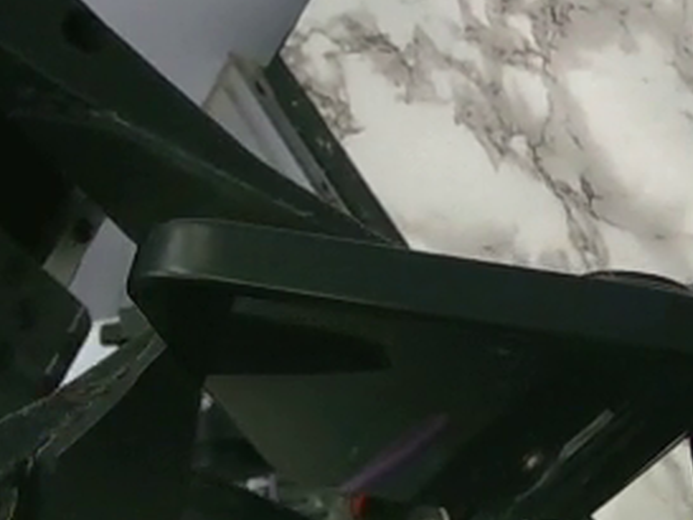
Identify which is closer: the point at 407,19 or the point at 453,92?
the point at 453,92

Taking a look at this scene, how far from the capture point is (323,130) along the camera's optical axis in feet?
2.083

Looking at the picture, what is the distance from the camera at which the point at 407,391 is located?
0.411 ft

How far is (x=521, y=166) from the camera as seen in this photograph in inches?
19.59

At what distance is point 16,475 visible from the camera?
3.82 inches

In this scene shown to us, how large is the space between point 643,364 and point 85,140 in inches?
4.69

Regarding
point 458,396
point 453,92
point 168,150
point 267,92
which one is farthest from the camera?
point 267,92

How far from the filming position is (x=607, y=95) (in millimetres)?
458

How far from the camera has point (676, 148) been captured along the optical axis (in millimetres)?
424

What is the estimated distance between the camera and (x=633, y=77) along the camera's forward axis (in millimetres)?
448

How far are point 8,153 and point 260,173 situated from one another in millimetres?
58

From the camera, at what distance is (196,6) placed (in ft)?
2.272

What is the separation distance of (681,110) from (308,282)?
14.17 inches

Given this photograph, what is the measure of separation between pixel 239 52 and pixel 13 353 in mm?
552

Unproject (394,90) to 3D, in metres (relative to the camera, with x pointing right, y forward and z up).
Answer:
(0.029, 0.584, 0.100)

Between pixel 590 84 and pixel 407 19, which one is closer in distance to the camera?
pixel 590 84

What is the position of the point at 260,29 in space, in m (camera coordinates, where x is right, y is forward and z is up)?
(-0.061, 0.724, 0.166)

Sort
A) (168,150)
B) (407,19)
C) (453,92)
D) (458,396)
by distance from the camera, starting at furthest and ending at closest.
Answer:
1. (407,19)
2. (453,92)
3. (168,150)
4. (458,396)

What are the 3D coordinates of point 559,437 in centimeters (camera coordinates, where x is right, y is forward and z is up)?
(2.9, 13.2, -2.4)

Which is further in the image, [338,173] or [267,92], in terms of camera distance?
[267,92]

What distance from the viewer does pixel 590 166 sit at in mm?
461

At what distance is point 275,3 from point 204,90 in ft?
0.279

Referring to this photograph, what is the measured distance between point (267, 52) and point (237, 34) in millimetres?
30
